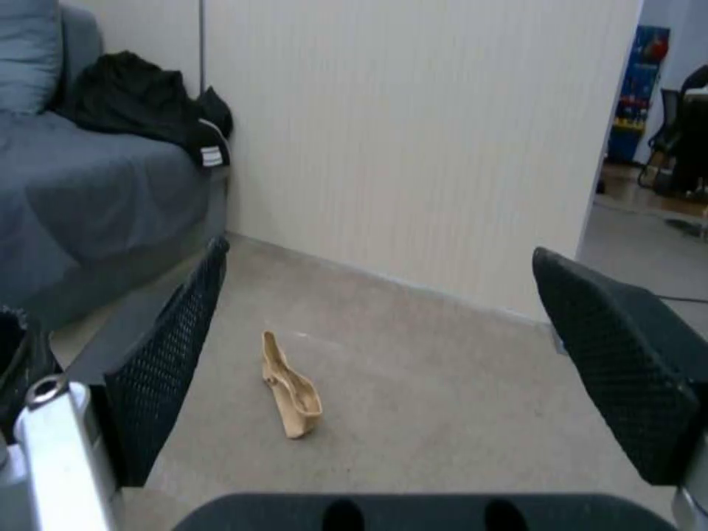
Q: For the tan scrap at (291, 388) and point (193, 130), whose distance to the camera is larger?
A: point (193, 130)
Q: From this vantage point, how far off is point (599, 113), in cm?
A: approximately 101.5 cm
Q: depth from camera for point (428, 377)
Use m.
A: approximately 0.877 m
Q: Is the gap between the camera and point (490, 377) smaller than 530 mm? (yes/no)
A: no
